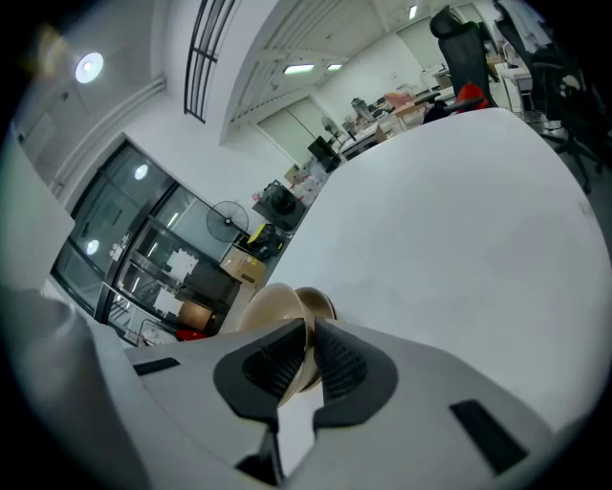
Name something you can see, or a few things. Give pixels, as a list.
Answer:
- bowl [272,304]

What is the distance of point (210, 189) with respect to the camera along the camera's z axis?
9.035ft

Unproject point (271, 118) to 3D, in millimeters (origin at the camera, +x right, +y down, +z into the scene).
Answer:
(-1336, -4348, 3771)

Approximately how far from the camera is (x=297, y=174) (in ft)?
12.864

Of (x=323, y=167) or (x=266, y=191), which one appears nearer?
(x=266, y=191)

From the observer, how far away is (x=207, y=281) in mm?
2910

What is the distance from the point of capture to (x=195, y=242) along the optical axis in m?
2.784

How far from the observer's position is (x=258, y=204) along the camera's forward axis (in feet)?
8.985

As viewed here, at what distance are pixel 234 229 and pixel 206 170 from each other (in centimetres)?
154.1

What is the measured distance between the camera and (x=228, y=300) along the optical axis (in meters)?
3.159

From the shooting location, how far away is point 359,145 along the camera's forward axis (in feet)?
5.694

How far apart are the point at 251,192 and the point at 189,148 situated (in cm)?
188.5

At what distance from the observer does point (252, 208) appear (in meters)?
2.994

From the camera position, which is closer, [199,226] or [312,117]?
[199,226]

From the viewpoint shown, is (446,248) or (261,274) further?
(261,274)

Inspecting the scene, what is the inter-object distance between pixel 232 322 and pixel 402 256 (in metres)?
3.334

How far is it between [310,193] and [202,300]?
353.2 centimetres

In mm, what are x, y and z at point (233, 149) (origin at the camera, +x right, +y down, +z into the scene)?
(-1969, -2526, 3015)
